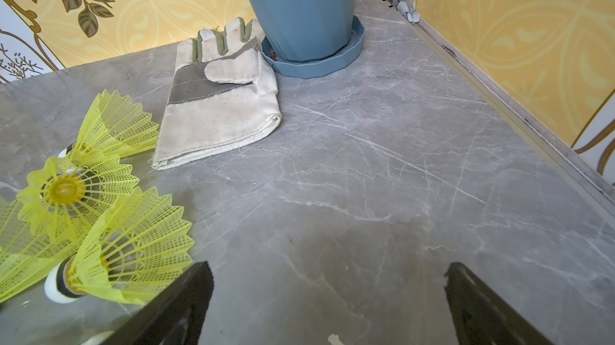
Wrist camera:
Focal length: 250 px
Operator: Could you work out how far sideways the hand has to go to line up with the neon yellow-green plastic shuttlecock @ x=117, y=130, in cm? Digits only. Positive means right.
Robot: -18.9
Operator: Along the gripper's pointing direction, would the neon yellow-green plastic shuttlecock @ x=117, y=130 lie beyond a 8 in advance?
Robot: Nope
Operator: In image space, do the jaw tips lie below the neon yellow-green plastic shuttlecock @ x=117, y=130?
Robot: Yep
